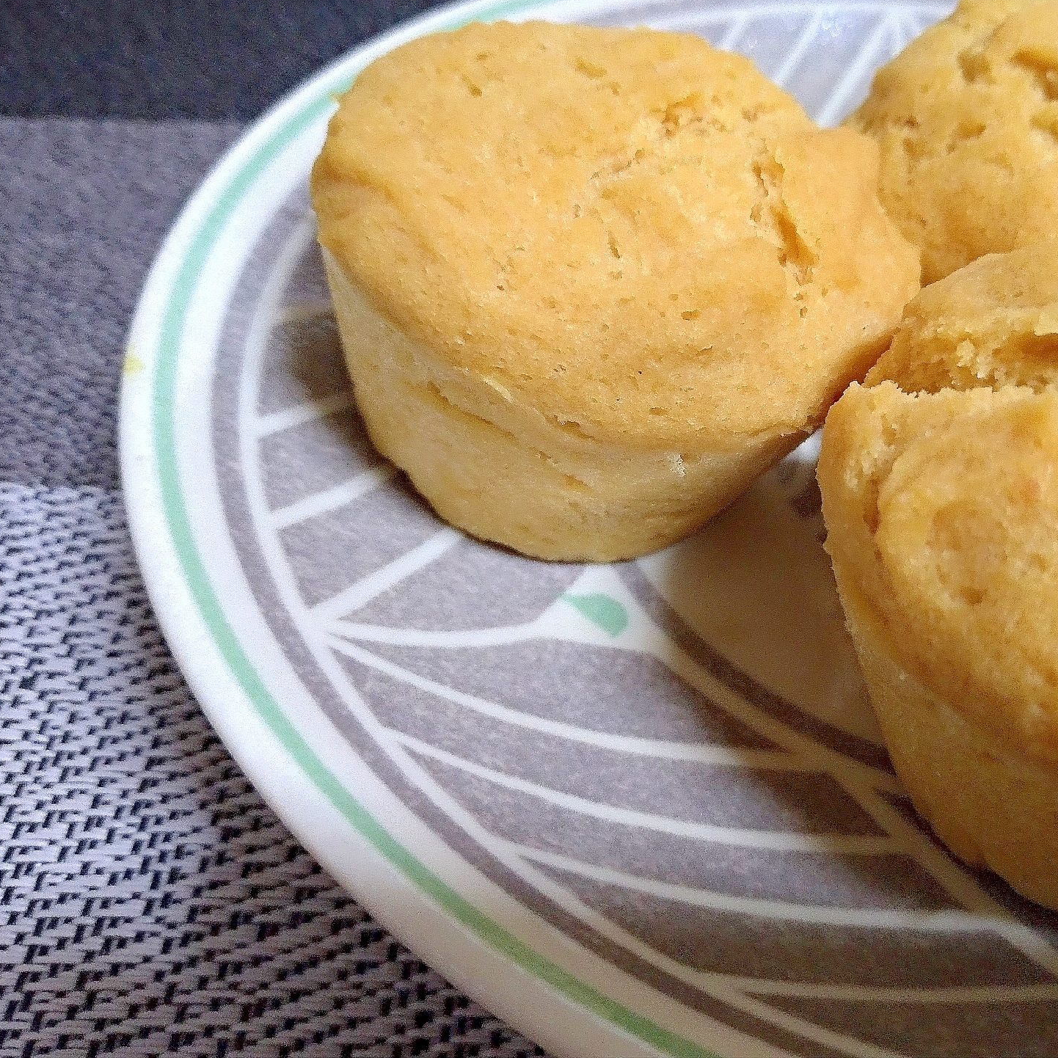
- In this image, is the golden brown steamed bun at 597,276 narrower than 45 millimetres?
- No.
